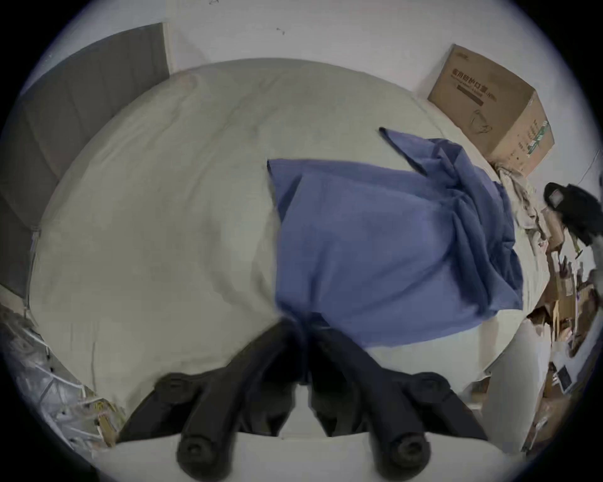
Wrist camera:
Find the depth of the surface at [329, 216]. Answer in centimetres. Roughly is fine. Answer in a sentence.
The surface at [329, 216] is at a depth of 14 cm.
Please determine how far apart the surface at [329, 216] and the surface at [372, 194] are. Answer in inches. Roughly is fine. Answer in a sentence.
Between the surface at [329, 216] and the surface at [372, 194], the distance is 2 in.
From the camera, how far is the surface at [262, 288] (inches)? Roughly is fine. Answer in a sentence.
The distance from the camera to the surface at [262, 288] is 4 in.
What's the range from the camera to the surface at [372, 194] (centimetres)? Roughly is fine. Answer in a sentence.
The distance between the lens and the surface at [372, 194] is 16 cm.
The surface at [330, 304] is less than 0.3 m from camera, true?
Yes
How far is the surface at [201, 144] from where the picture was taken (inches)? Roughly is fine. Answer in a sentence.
In this image, the depth of the surface at [201, 144] is roughly 7 in.
